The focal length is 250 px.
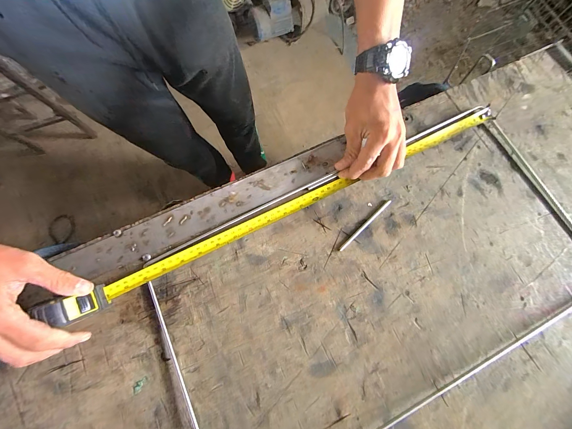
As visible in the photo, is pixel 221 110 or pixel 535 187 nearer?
pixel 535 187

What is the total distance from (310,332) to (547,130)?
1.586ft

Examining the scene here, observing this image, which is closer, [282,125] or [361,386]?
[361,386]

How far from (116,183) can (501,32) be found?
6.861ft

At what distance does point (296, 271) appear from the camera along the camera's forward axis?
339mm

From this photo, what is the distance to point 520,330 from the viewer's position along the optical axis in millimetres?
324

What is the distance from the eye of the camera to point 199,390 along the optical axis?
11.92 inches

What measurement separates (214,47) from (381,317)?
1.830 ft

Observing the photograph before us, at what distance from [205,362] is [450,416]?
0.985ft

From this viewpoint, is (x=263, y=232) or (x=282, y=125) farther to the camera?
(x=282, y=125)

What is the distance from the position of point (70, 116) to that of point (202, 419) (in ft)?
4.28

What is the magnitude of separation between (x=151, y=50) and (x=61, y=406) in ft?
1.78

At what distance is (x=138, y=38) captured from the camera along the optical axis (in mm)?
422

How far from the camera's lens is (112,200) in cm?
117.2

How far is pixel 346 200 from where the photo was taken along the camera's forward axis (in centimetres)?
36.6

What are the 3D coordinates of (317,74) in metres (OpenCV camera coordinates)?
(0.163, -0.732, 1.325)

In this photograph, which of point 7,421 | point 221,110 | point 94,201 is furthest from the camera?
point 94,201

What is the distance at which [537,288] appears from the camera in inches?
13.40

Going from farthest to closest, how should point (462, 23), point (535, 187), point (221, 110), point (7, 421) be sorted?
point (462, 23) → point (221, 110) → point (535, 187) → point (7, 421)

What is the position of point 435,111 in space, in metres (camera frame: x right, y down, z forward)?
(0.243, -0.168, 0.411)

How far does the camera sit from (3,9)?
0.32m

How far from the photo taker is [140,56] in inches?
17.91

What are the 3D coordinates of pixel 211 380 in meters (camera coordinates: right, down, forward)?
(-0.090, 0.201, 0.306)
